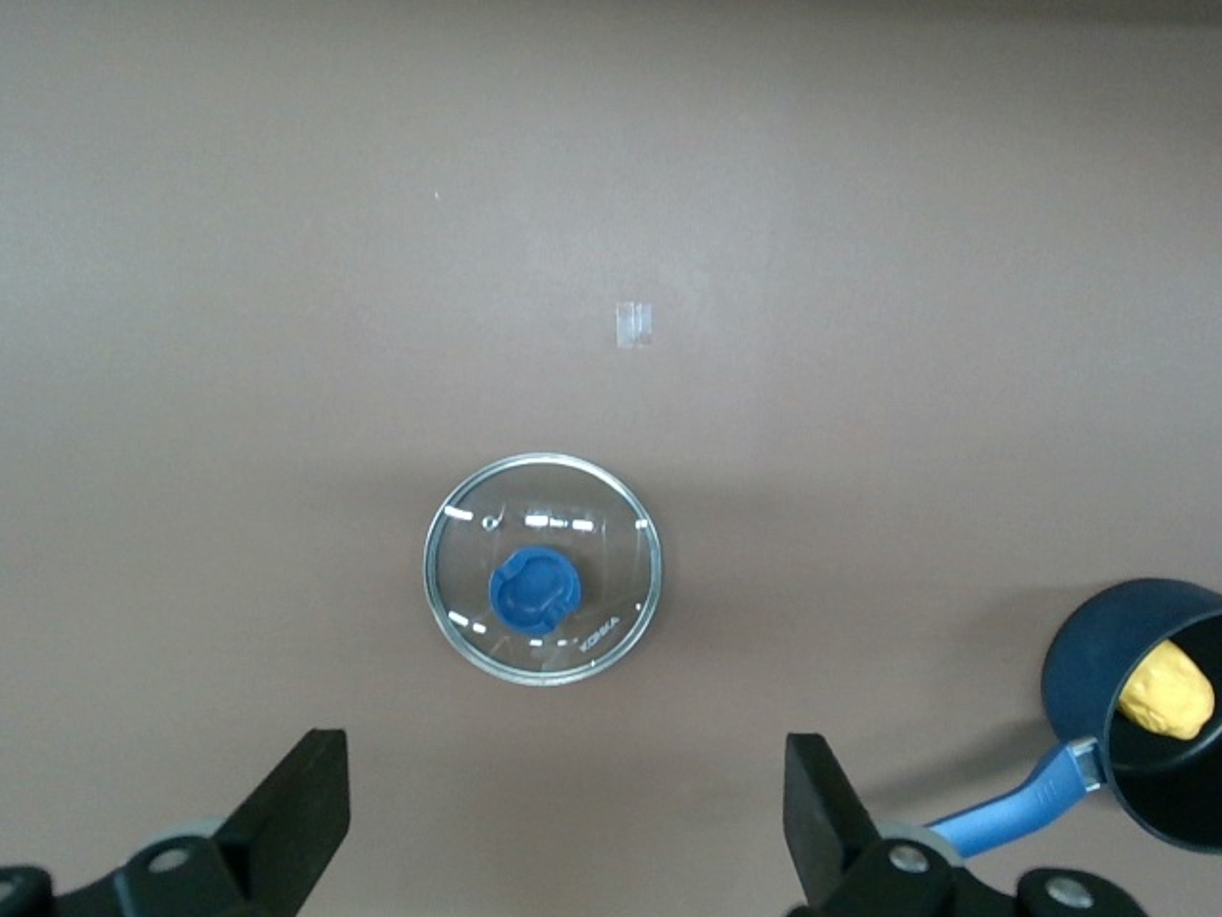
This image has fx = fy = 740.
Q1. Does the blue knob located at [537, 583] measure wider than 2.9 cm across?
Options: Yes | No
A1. Yes

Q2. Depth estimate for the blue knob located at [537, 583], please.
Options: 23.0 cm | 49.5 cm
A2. 49.5 cm

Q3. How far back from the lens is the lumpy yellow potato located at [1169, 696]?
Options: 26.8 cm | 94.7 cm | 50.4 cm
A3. 50.4 cm

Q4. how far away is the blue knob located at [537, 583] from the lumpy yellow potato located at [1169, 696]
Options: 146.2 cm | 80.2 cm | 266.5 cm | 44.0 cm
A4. 44.0 cm

